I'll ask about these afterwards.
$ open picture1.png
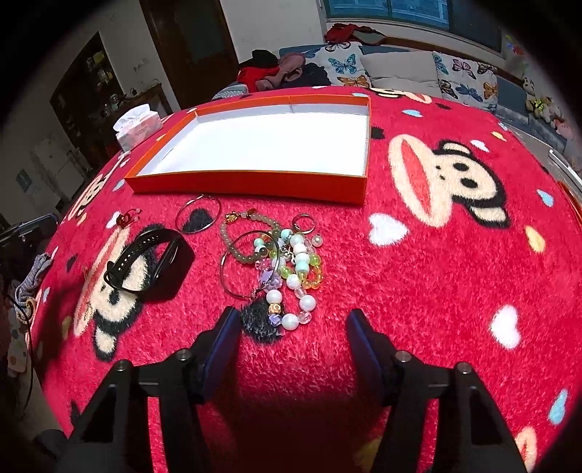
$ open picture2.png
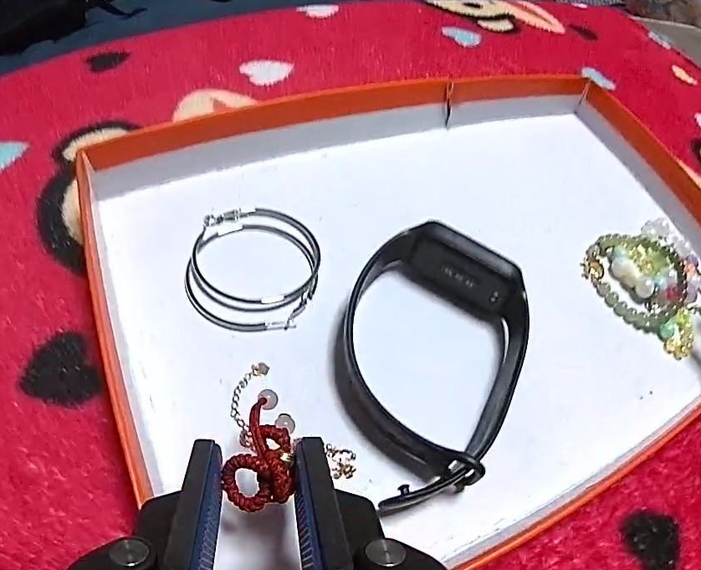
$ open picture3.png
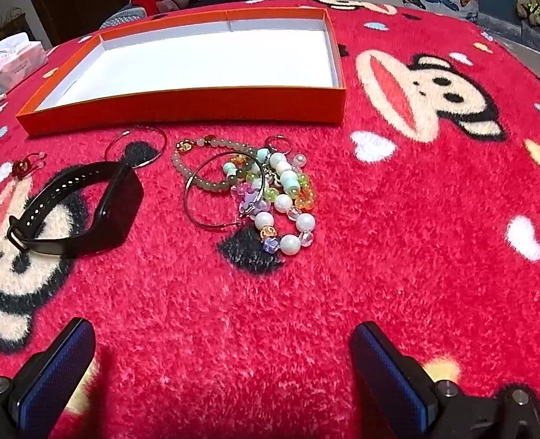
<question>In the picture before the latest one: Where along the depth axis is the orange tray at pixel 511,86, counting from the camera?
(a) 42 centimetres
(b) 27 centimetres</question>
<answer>(b) 27 centimetres</answer>
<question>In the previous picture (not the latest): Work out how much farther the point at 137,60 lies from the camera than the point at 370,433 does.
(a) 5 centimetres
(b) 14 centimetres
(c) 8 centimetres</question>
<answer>(b) 14 centimetres</answer>
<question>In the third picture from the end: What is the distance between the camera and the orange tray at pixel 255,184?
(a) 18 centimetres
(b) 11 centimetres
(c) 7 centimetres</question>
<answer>(a) 18 centimetres</answer>
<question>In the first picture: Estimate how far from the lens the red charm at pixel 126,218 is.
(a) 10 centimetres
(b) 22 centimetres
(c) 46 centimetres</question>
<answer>(b) 22 centimetres</answer>
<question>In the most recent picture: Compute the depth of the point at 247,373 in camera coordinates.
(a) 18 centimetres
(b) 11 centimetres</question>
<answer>(b) 11 centimetres</answer>
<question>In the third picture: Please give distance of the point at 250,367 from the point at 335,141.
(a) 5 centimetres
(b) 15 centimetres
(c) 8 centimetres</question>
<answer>(b) 15 centimetres</answer>
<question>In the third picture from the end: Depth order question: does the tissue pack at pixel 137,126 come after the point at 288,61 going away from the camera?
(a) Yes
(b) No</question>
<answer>(b) No</answer>
